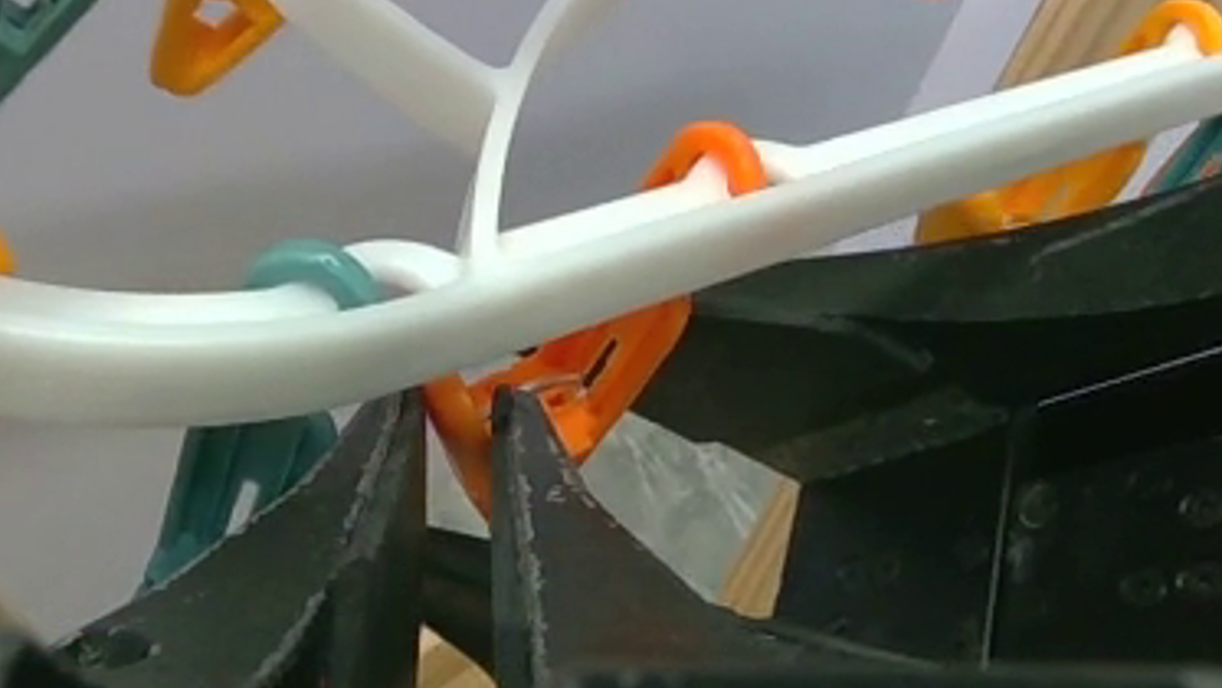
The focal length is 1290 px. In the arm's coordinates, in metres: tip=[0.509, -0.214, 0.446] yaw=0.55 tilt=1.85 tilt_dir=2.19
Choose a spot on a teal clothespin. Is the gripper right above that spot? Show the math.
Teal clothespin: at (267, 457)
Spot straight below the gripper: (462, 413)
Gap right in the picture ≈ -0.020 m
Gap up in the picture ≈ -0.018 m
Picture right, in the arm's axes = (cos(yaw), sin(yaw)) = (cos(0.55), sin(0.55)) = (0.853, 0.523)
Picture up, in the arm's axes = (-sin(yaw), cos(yaw)) = (-0.523, 0.853)
Move = gap right * picture right + gap up * picture up = -0.020 * (0.853, 0.523) + (-0.018) * (-0.523, 0.853) = (-0.008, -0.026) m
New position = tip + move = (0.509, -0.214) + (-0.008, -0.026) = (0.501, -0.240) m
Distance to move = sqrt((-0.008)^2 + (-0.026)^2) = 0.027 m
Lined up (within 0.02 m)? 0.027 >= 0.02, so no
